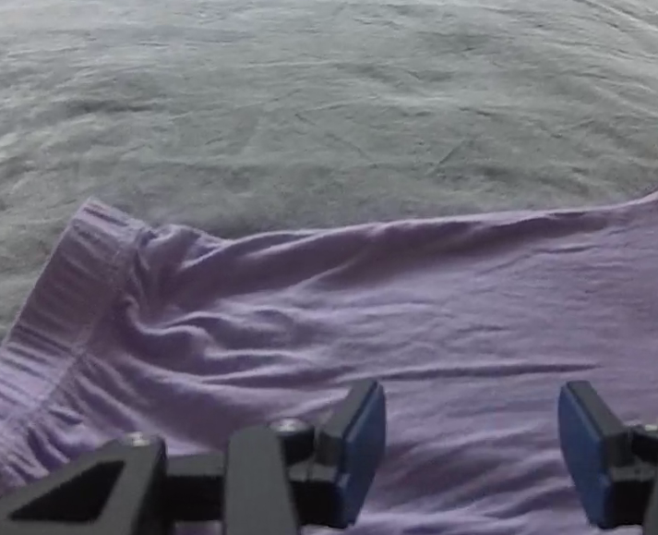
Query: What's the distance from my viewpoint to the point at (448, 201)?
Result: 28.9 cm.
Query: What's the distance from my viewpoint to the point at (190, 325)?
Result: 21.7 cm.
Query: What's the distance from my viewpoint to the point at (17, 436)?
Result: 16.3 cm.
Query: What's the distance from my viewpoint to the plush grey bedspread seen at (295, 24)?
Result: 45.5 cm.
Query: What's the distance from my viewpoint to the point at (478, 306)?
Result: 23.0 cm.
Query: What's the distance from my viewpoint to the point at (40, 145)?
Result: 31.6 cm.
